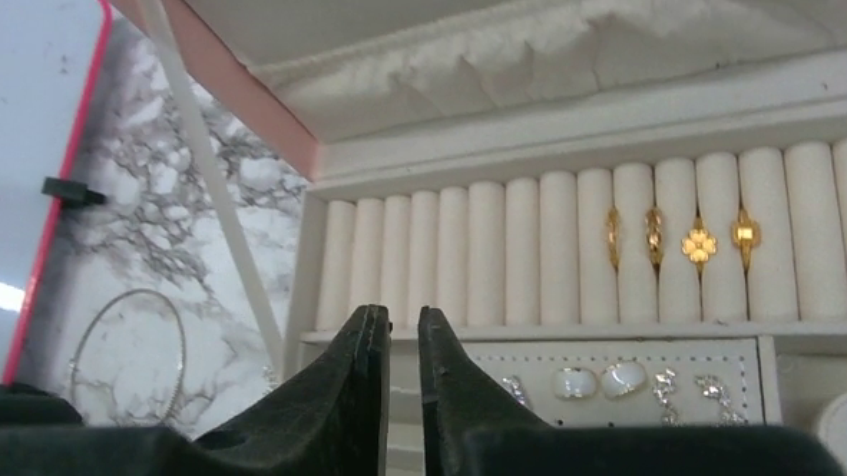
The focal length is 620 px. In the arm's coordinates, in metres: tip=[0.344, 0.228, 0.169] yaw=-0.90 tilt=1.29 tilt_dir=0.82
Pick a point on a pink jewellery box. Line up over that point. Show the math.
Pink jewellery box: at (605, 98)
Spot straight below the gripper: (523, 373)
Error right in the image ≈ 0.044 m
Error up in the image ≈ 0.089 m
Image right, in the arm's axes = (cos(yaw), sin(yaw)) = (cos(-0.90), sin(-0.90)) = (0.622, -0.783)
Image up, in the arm's axes = (-sin(yaw), cos(yaw)) = (0.783, 0.622)
Move = error right · image right + error up · image up = 0.044 · (0.622, -0.783) + 0.089 · (0.783, 0.622) = (0.097, 0.021) m
New position = tip + move = (0.344, 0.228) + (0.097, 0.021) = (0.441, 0.249) m
Distance to move = √(0.097² + 0.021²) = 0.099 m
Lined up already (within 0.02 m)? 0.099 ≥ 0.02, so no
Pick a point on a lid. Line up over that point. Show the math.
Lid: at (393, 15)
Spot straight below the gripper: (523, 373)
Error right in the image ≈ -0.012 m
Error up in the image ≈ 0.108 m
Image right, in the arm's axes = (cos(yaw), sin(yaw)) = (cos(-0.90), sin(-0.90)) = (0.622, -0.783)
Image up, in the arm's axes = (-sin(yaw), cos(yaw)) = (0.783, 0.622)
Move = error right · image right + error up · image up = -0.012 · (0.622, -0.783) + 0.108 · (0.783, 0.622) = (0.077, 0.077) m
New position = tip + move = (0.344, 0.228) + (0.077, 0.077) = (0.421, 0.305) m
Distance to move = √(0.077² + 0.077²) = 0.109 m
Lined up already (within 0.02 m)? 0.109 ≥ 0.02, so no
